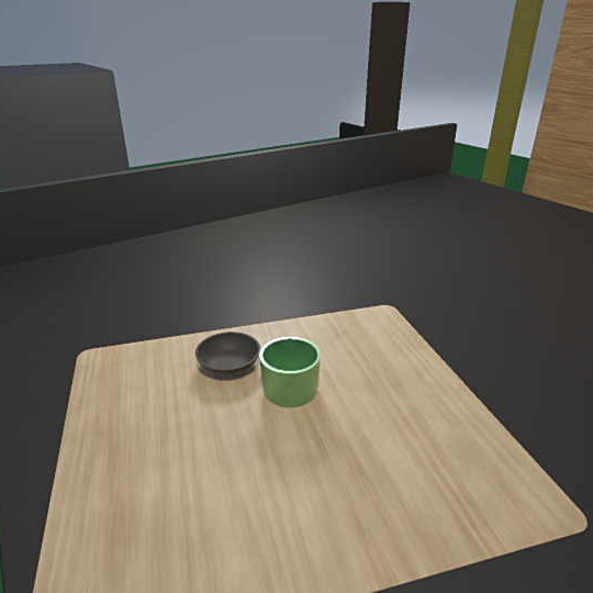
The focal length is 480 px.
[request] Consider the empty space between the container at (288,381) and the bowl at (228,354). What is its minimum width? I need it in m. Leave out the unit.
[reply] 0.017
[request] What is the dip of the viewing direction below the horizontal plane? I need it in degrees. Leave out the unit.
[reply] 29
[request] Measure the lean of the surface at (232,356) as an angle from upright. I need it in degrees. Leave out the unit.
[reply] 88
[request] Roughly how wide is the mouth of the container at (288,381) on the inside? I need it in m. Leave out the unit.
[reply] 0.061
